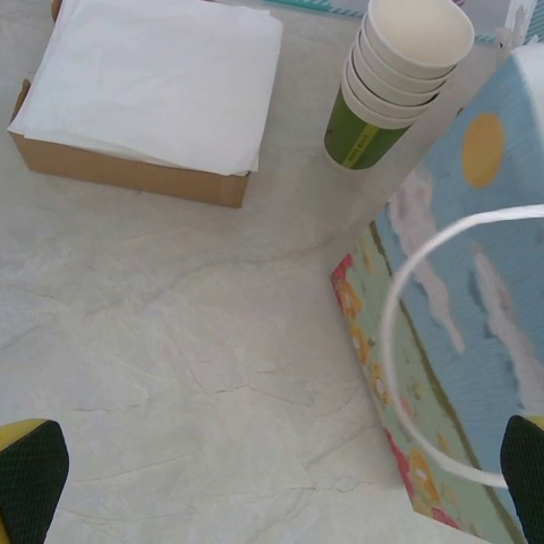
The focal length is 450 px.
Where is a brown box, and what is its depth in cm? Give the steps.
Pixel: (45, 158)
Edges: (20, 152), (244, 192)
Apparent size = √((244 - 20)² + (192 - 152)²) = 228 px
Physical size ≈ 20.1 cm
Distance from the camera = focal length · physical size / apparent size = 450 · 20.1 / 228 = 39.7 cm
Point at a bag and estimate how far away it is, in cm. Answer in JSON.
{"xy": [521, 320], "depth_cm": 18.7}
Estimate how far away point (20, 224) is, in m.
0.401
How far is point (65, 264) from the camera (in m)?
0.396
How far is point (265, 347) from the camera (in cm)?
40.7
